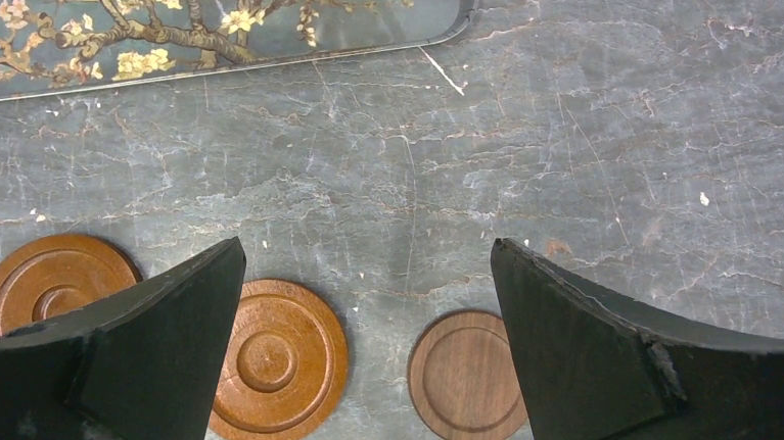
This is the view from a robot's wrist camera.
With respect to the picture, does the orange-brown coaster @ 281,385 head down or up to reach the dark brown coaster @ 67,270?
up
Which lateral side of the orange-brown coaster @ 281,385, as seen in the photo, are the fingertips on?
right
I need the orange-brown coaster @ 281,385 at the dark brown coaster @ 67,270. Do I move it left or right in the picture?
left
